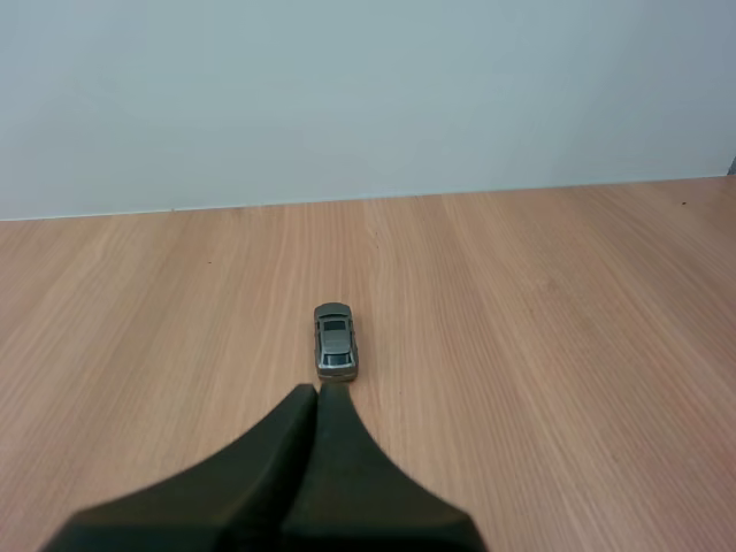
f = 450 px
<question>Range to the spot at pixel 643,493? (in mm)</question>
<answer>Approximately 215 millimetres.</answer>
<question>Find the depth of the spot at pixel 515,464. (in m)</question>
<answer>I'd estimate 0.230 metres.</answer>
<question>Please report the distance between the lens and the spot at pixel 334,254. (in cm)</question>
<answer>About 39.2 centimetres.</answer>
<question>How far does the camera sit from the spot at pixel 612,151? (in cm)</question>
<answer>About 46.9 centimetres.</answer>
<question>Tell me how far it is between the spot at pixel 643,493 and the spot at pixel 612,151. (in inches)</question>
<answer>It's about 14.6 inches.</answer>
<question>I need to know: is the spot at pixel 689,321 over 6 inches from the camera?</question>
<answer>yes</answer>
